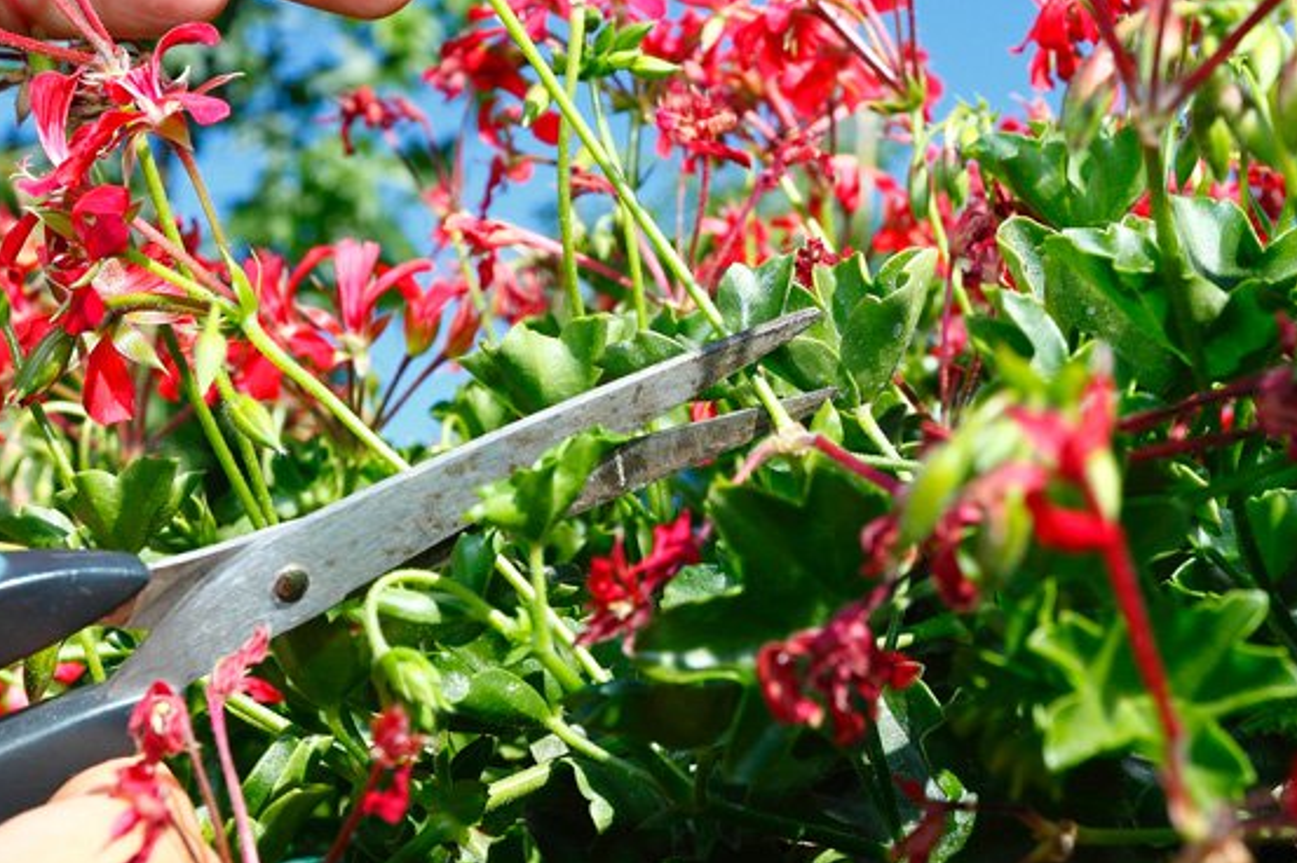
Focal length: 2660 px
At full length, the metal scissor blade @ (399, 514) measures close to 11.7cm.
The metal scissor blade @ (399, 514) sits 39.4cm from the camera.
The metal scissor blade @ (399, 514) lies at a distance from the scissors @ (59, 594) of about 5.1cm.
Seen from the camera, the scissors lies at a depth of 39.0cm.
